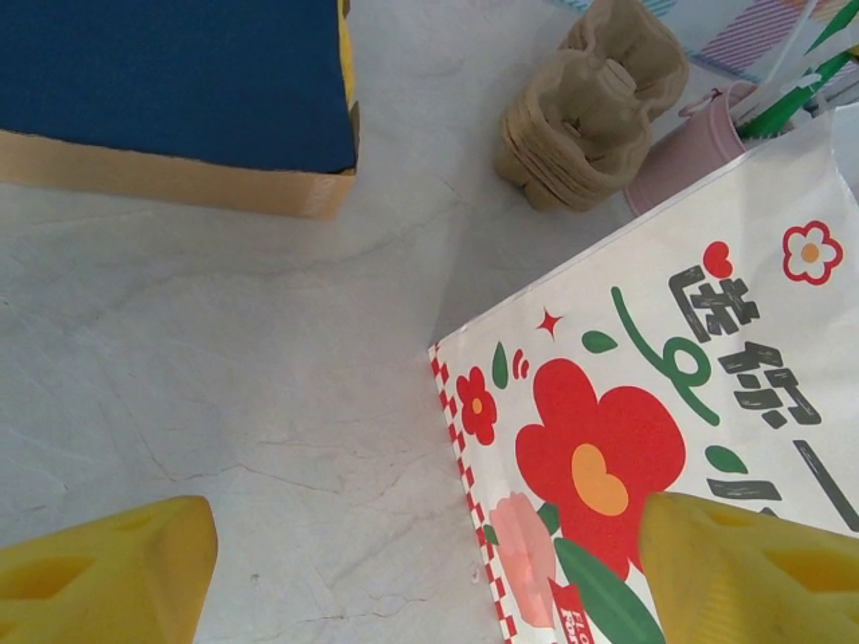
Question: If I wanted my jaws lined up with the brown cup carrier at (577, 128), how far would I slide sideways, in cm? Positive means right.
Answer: +13.0

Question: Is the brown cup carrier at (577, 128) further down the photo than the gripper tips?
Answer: no

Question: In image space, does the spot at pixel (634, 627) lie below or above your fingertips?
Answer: below

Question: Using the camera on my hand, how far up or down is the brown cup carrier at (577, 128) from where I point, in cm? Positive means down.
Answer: -2.7

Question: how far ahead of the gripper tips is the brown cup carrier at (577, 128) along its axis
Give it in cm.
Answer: 39.6

